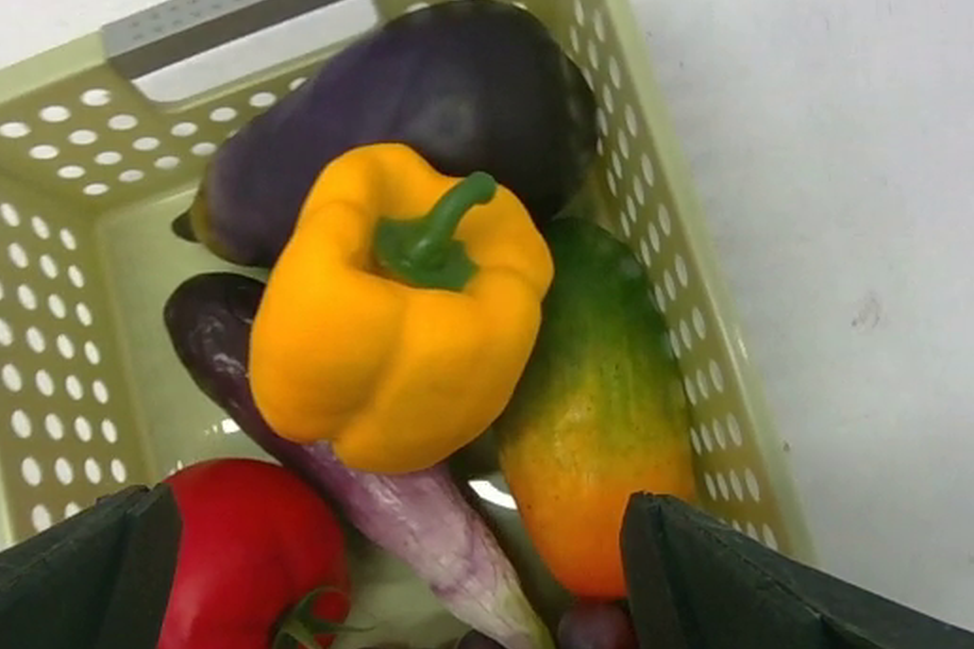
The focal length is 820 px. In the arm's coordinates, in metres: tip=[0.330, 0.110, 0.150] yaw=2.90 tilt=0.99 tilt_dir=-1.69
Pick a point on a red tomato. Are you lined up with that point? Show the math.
Red tomato: at (261, 529)
Spot straight below the gripper: (466, 500)
Offset right in the image ~ -0.055 m
Offset up in the image ~ -0.008 m
Image right, in the arm's axes = (cos(yaw), sin(yaw)) = (cos(2.90), sin(2.90)) = (-0.971, 0.239)
Image up, in the arm's axes = (-sin(yaw), cos(yaw)) = (-0.239, -0.971)
Move = offset right * image right + offset up * image up = -0.055 * (-0.971, 0.239) + (-0.008) * (-0.239, -0.971) = (0.055, -0.005) m
Target = tip + move = (0.330, 0.110) + (0.055, -0.005) = (0.385, 0.105) m
Length of the move = sqrt(0.055**2 + (-0.005)**2) = 0.055 m
Lined up (within 0.02 m)? 0.055 >= 0.02, so no
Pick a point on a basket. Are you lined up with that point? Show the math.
Basket: at (61, 157)
Spot straight below the gripper: (466, 500)
Offset right in the image ~ -0.138 m
Offset up in the image ~ 0.115 m
Image right, in the arm's axes = (cos(yaw), sin(yaw)) = (cos(2.90), sin(2.90)) = (-0.971, 0.239)
Image up, in the arm's axes = (-sin(yaw), cos(yaw)) = (-0.239, -0.971)
Move = offset right * image right + offset up * image up = -0.138 * (-0.971, 0.239) + 0.115 * (-0.239, -0.971) = (0.107, -0.145) m
Target = tip + move = (0.330, 0.110) + (0.107, -0.145) = (0.437, -0.035) m
Length of the move = sqrt(0.107**2 + (-0.145)**2) = 0.180 m
Lined up (within 0.02 m)? 0.180 >= 0.02, so no
